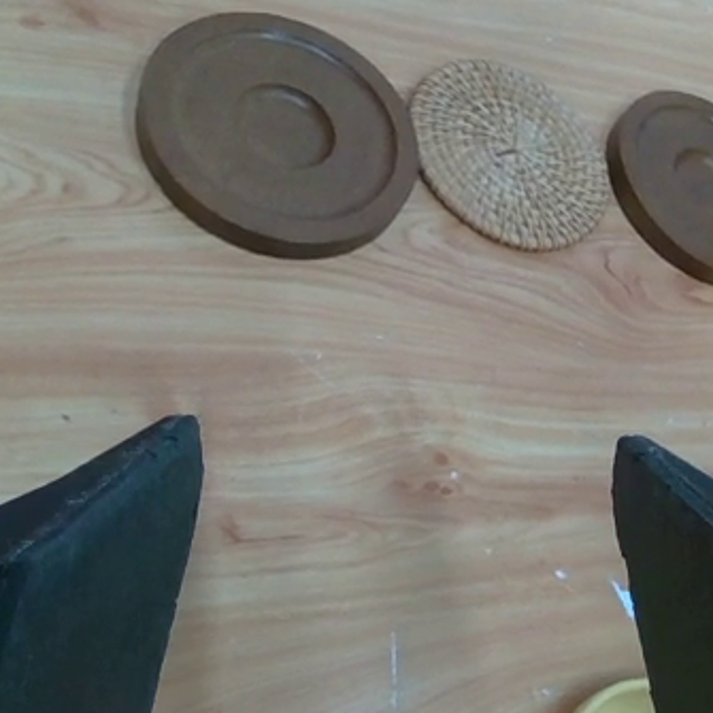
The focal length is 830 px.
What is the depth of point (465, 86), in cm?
37.1
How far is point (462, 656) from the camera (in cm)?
26.7
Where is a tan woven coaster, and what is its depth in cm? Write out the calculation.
Pixel: (511, 160)
Edges: (427, 77), (585, 235)
Span in pixels = sqrt((585 - 427)^2 + (235 - 77)^2) = 223 px
Physical span: about 9.8 cm
Depth = focal length * physical span / span in pixels = 830 * 9.8 / 223 = 36.5 cm
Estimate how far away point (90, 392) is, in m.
0.26
